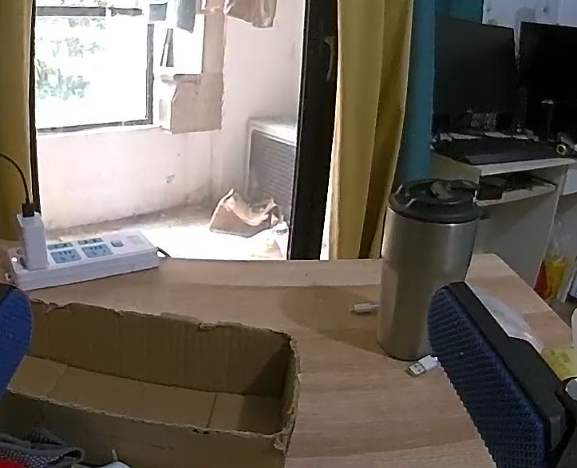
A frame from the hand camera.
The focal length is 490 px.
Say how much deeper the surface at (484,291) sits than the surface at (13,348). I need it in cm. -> The surface at (484,291) is farther by 50.3 cm.
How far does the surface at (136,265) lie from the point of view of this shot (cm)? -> Somewhere near 60.5 cm.
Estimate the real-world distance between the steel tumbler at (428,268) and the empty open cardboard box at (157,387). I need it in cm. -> roughly 25.7 cm
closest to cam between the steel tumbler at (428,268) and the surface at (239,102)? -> The steel tumbler at (428,268) is closer.
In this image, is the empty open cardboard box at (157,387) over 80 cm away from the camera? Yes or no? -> no
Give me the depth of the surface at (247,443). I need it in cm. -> Roughly 28.3 cm.
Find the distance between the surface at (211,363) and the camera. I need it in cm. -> 40.5 cm.
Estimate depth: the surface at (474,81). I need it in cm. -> Estimated at 157.4 cm.
